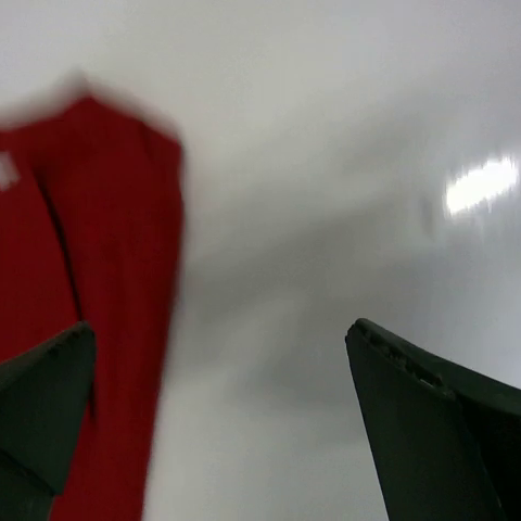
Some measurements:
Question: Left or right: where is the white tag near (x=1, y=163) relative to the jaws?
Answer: left

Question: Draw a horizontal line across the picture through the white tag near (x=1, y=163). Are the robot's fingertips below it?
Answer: yes

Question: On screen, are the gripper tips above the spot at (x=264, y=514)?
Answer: yes

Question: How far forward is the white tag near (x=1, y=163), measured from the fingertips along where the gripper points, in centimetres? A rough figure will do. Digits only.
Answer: 15

